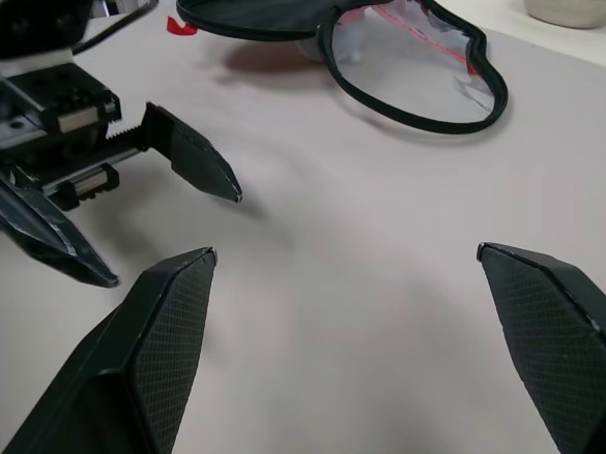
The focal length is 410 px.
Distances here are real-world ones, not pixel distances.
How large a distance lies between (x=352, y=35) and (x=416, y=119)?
0.159 meters

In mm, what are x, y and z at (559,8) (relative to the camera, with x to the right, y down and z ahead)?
(322, -274, 504)

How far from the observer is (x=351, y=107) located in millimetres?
349

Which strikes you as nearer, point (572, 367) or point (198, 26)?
point (572, 367)

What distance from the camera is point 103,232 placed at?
246mm

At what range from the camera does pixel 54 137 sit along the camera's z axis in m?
0.181

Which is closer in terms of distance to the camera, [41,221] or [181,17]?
[41,221]

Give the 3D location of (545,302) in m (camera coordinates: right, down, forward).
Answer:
(0.045, 0.014, 0.075)

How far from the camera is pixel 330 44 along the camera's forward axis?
13.19 inches

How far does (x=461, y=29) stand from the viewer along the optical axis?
1.447 feet

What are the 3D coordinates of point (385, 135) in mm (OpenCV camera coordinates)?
(64, -71, 318)

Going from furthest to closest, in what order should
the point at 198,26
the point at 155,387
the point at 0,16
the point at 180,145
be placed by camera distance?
the point at 198,26, the point at 180,145, the point at 0,16, the point at 155,387

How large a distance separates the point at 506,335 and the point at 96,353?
83mm

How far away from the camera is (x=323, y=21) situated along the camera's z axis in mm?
346

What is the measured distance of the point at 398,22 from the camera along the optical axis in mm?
449

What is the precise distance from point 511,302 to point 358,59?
37.2 centimetres

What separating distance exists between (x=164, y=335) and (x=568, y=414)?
7.0 cm

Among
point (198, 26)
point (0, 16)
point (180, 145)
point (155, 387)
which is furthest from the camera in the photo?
point (198, 26)

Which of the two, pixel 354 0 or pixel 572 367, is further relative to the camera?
pixel 354 0

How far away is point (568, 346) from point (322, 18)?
1.137ft

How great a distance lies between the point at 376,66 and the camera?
0.399m

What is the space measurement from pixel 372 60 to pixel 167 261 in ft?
1.237

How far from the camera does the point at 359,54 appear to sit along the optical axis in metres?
0.418
